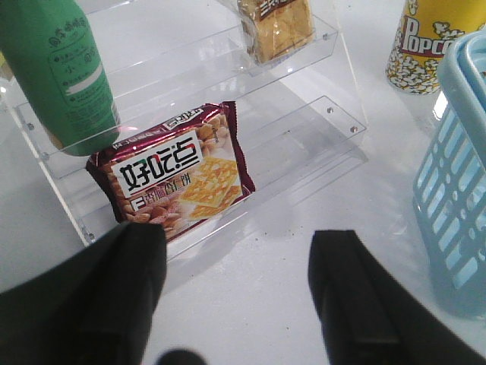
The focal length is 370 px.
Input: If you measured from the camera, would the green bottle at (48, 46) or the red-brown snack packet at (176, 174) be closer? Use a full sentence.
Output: From the camera's viewpoint, the closer of the green bottle at (48, 46) and the red-brown snack packet at (176, 174) is the green bottle.
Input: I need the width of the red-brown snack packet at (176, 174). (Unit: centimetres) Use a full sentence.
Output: To fit around the red-brown snack packet at (176, 174), the fingers should spread 13.6 cm.
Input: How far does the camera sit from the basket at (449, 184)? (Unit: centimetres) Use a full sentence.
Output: From the lens, the basket at (449, 184) is about 34.6 cm away.
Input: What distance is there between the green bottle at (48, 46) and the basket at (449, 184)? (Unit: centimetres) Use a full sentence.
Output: The 3D distance between the green bottle at (48, 46) and the basket at (449, 184) comes to 35.2 cm.
